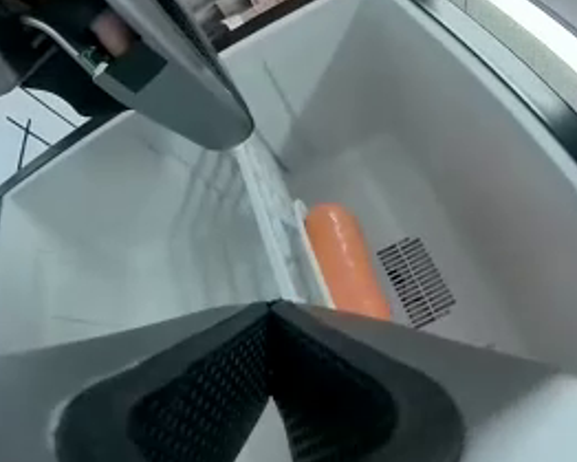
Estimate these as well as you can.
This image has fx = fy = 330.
The z-distance from the camera to pixel [164, 159] is 29 cm.
From where the picture was taken, pixel [168, 185] is about 32 cm away.
Pixel [478, 293] is at a depth of 31 cm.
From the camera's viewpoint, the farther of pixel [470, 12] and pixel [322, 91] is pixel [470, 12].
The real-world distance between pixel [470, 12] and pixel [221, 295] is approximately 307 cm.
